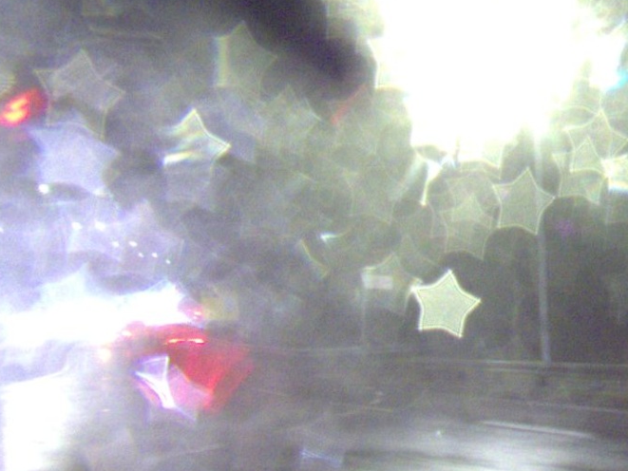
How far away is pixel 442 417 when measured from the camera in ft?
51.9

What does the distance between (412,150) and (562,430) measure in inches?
1064

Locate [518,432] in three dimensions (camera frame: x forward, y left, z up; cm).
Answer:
(1315, -289, -272)

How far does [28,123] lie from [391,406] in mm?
11939

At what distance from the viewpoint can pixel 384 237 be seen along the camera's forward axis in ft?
129

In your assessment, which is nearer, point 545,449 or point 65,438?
point 545,449

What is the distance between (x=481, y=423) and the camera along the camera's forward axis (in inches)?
575

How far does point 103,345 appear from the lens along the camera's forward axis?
62414mm

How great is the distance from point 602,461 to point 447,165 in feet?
102

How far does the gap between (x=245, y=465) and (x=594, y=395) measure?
9.72 meters

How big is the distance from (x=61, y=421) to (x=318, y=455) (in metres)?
7.62

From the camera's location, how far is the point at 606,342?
26.1m

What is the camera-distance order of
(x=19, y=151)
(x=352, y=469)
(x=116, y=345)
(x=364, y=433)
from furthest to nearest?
(x=116, y=345) > (x=364, y=433) > (x=352, y=469) > (x=19, y=151)

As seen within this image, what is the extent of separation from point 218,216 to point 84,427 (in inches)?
1573

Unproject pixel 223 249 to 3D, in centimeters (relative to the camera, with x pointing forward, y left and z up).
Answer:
(5501, 475, -81)

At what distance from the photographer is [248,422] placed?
53.3 feet

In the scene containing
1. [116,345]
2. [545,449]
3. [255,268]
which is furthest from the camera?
[116,345]

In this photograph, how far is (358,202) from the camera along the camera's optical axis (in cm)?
3699

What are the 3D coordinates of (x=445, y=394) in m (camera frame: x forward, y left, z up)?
(22.52, -3.13, -3.71)

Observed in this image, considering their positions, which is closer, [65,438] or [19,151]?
[19,151]

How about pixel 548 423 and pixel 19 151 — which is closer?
pixel 19 151

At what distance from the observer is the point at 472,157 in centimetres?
4353

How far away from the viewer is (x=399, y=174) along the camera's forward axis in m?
36.8
